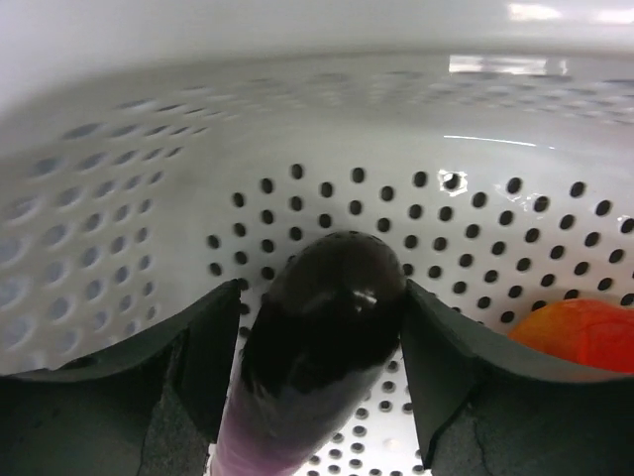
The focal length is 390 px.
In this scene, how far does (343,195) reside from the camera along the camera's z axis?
13.8cm

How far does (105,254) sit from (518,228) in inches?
5.40

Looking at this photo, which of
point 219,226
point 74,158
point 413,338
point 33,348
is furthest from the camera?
point 219,226

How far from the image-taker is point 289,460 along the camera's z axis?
142 mm

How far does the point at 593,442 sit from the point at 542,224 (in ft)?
0.342

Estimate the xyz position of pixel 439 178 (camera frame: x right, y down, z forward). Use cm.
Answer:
(4.0, -2.1, 13.3)

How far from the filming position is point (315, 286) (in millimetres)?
119

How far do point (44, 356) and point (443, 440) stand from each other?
0.106 meters

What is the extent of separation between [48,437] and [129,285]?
0.087 m

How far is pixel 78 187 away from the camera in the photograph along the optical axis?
89 mm

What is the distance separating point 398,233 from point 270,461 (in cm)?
9.7

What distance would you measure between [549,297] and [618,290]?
0.080 ft

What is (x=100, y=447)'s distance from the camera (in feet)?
0.197

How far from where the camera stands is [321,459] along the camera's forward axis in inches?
7.76

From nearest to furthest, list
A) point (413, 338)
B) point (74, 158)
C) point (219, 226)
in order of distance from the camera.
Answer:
point (74, 158)
point (413, 338)
point (219, 226)

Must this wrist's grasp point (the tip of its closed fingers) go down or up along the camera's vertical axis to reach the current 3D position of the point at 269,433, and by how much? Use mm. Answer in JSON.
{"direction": "down", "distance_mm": 49}

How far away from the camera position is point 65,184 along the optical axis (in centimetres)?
8.4

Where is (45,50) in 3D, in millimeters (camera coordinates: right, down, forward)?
(-35, -24, 48)

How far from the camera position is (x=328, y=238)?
13.2cm

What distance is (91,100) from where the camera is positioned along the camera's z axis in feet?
0.187

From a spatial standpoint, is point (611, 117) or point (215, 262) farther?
point (215, 262)

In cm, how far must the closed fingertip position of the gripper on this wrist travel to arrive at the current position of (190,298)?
5.4

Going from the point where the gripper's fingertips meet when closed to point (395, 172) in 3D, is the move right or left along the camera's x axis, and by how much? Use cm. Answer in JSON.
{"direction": "right", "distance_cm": 2.7}

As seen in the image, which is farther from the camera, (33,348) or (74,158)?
(33,348)

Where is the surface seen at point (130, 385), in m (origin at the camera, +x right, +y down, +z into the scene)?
(-0.033, 0.025, 0.065)

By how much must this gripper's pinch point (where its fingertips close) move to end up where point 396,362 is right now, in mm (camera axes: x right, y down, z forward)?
(34, 34, 18)

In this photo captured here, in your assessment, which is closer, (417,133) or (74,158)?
(74,158)
